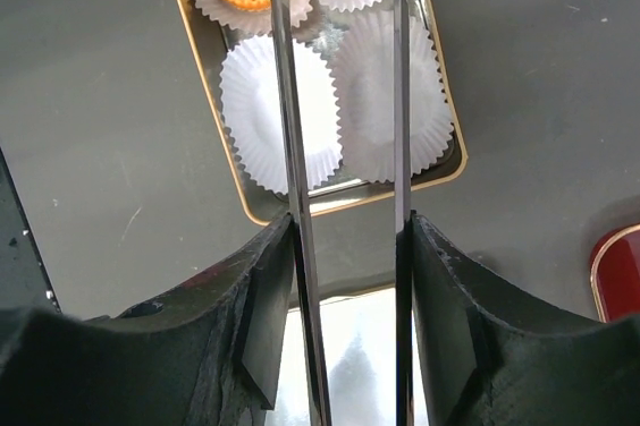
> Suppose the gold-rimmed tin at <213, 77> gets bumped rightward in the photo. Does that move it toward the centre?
yes
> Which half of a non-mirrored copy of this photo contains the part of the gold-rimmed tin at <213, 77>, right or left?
left
